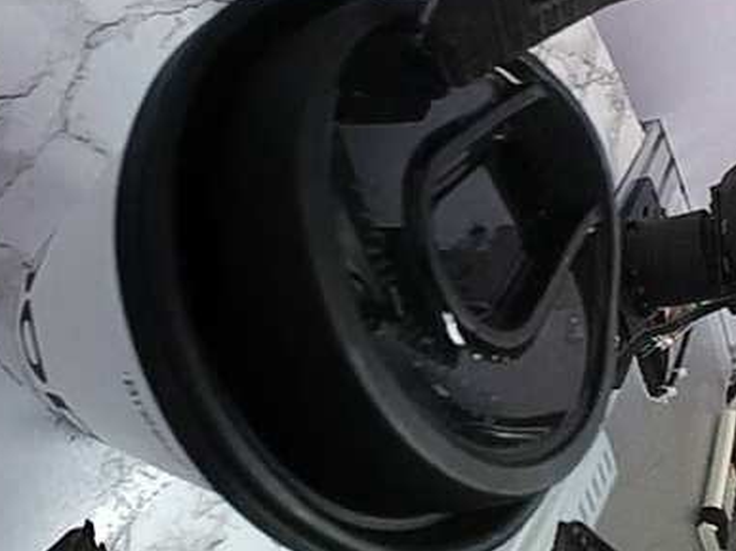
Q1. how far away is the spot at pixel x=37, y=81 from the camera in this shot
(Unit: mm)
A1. 162

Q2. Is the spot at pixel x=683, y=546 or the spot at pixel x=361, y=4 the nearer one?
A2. spot at pixel x=361, y=4

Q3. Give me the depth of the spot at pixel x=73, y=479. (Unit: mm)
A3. 153

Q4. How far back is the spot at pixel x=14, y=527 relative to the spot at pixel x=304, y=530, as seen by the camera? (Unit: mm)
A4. 73

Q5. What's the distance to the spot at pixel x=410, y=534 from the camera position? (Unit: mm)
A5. 75

